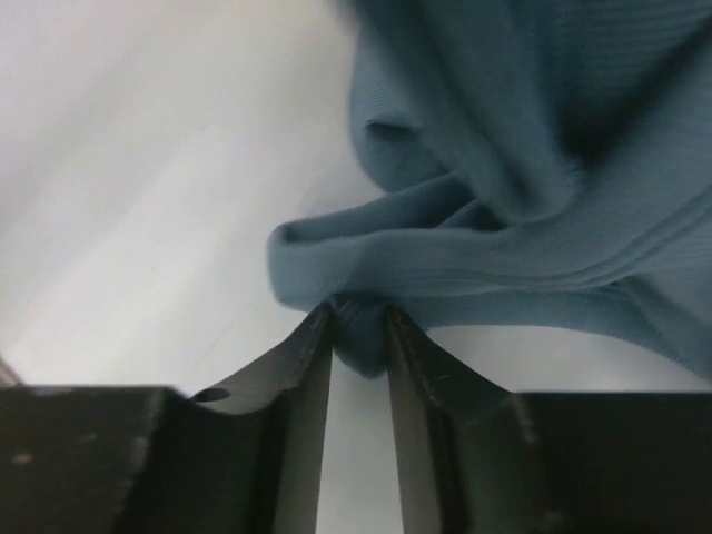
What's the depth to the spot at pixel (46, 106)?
approximately 197 millimeters
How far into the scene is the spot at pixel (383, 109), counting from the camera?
approximately 153 millimeters
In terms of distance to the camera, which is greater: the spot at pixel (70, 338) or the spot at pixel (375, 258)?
the spot at pixel (70, 338)
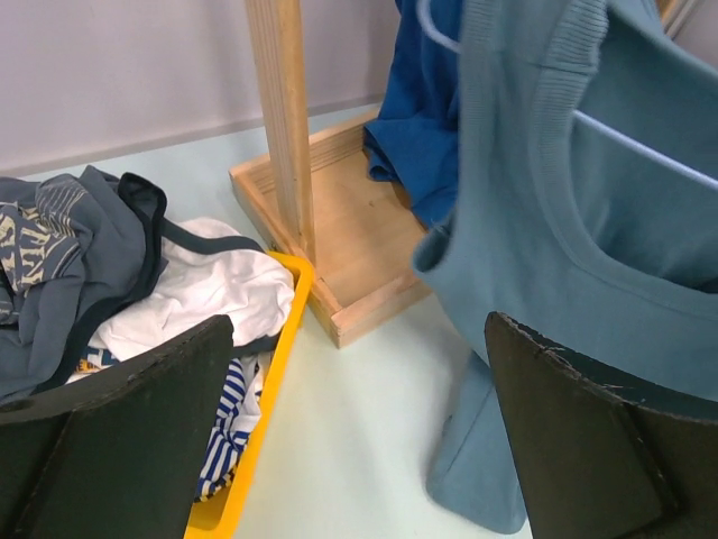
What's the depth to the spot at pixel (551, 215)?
approximately 228 millimeters
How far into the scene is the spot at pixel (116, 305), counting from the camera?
approximately 367 millimeters
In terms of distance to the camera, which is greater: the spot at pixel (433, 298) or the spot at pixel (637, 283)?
the spot at pixel (433, 298)
